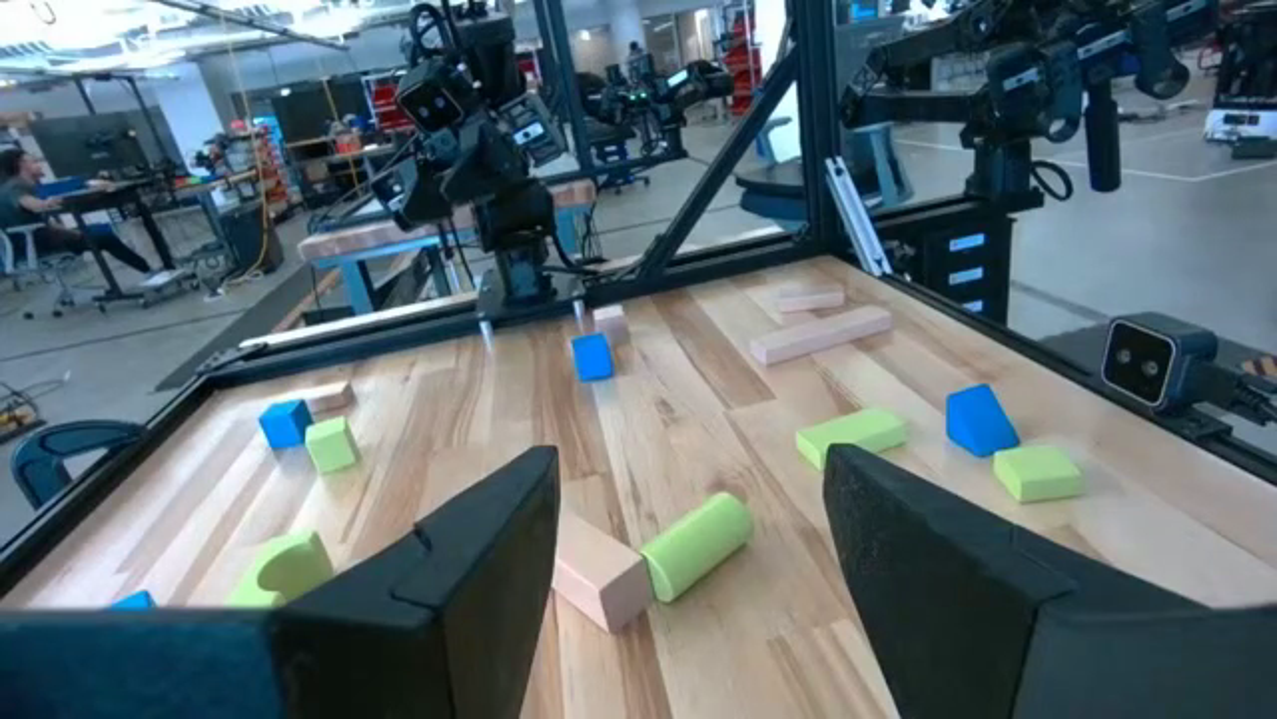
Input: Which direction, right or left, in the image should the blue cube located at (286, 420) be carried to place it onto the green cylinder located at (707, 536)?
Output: Right.
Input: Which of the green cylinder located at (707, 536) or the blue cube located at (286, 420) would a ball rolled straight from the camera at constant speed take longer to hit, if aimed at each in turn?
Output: The blue cube.
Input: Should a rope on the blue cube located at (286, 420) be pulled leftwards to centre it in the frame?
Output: No.
